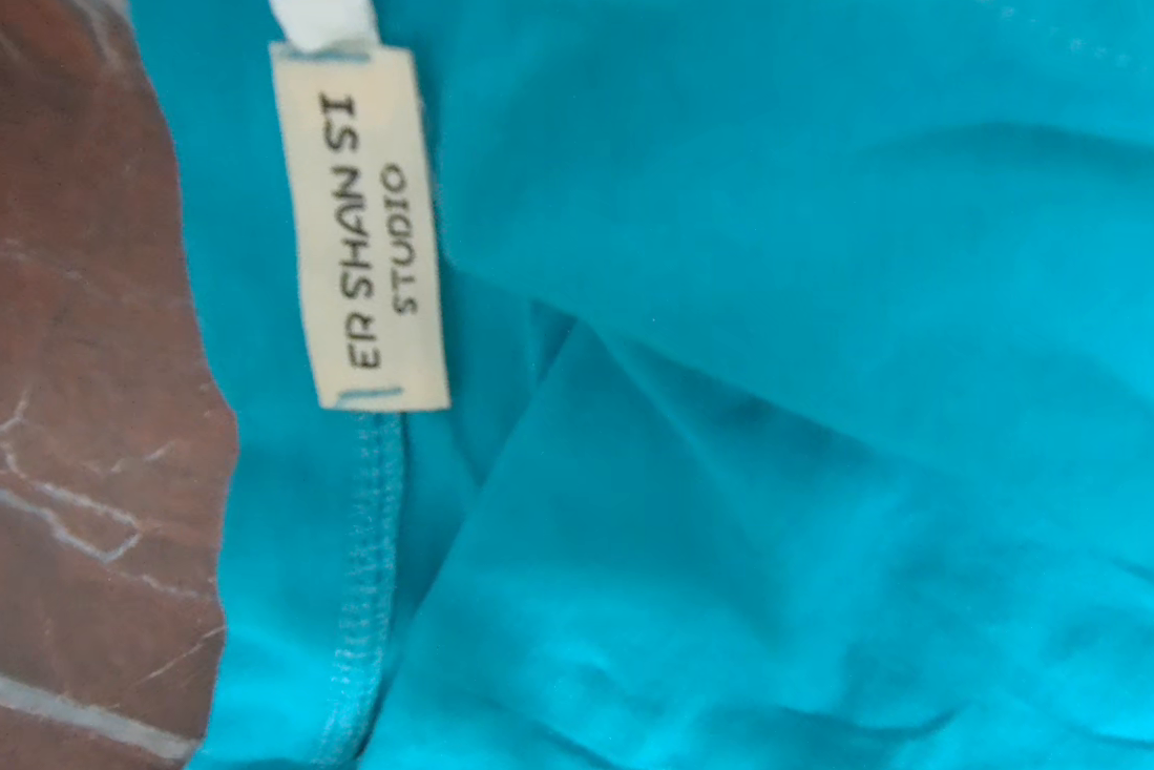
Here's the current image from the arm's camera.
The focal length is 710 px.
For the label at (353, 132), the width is 16 millimeters.
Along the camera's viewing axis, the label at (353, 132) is 79 millimeters out.
